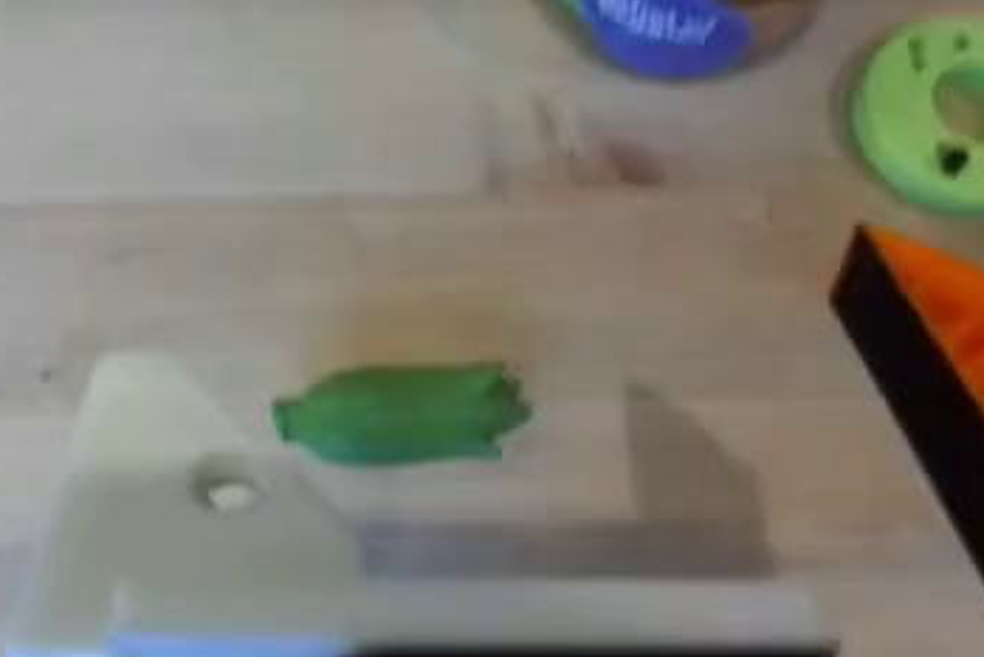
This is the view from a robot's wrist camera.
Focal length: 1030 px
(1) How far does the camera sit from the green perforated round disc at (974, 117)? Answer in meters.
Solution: 0.43 m
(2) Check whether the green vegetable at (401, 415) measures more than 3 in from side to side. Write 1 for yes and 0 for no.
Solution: 0
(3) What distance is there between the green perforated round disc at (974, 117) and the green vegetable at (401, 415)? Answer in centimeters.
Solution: 28 cm
